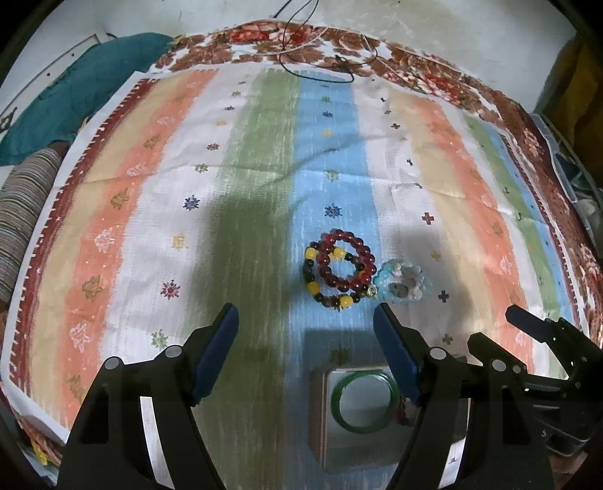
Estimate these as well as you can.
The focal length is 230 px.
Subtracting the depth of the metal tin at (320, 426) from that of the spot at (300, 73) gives 32.6 cm.
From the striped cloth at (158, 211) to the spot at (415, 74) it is 83.0 cm.
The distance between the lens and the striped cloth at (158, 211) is 25.8 cm.
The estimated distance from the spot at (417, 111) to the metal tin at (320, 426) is 63.9 cm.
